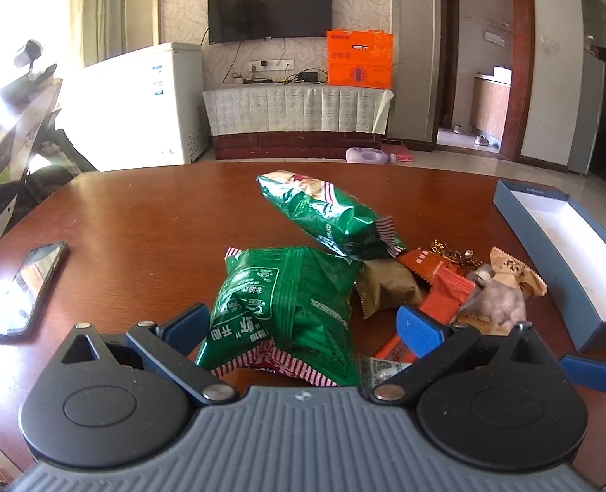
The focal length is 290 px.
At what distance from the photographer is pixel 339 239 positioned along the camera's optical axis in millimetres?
213

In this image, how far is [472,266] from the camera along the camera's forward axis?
255mm

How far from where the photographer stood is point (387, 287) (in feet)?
0.709

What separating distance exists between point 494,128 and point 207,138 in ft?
9.876

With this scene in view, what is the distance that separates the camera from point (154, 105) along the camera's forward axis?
4.902 ft

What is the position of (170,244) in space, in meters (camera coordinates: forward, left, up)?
(0.308, 0.154, 0.001)

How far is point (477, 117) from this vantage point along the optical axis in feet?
9.283

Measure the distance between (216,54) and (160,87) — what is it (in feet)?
2.334

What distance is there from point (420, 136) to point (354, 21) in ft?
3.569

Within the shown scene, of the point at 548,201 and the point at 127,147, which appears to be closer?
the point at 548,201

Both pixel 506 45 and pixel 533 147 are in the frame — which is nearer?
pixel 533 147

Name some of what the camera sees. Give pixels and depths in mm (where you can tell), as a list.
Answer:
- brown pack (387, 286): 216 mm
- orange box (359, 60): 1491 mm
- green bag (282, 302): 150 mm
- white freezer (150, 104): 1491 mm
- phone (26, 286)
- brown table (142, 224): 344 mm

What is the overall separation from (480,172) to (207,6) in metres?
2.525

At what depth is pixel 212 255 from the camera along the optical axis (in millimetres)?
293

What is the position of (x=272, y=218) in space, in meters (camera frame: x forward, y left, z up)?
(0.353, 0.037, 0.034)

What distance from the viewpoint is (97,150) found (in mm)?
1657

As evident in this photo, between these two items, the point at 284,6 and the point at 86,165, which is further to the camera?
the point at 284,6

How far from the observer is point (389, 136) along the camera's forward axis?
2143 millimetres
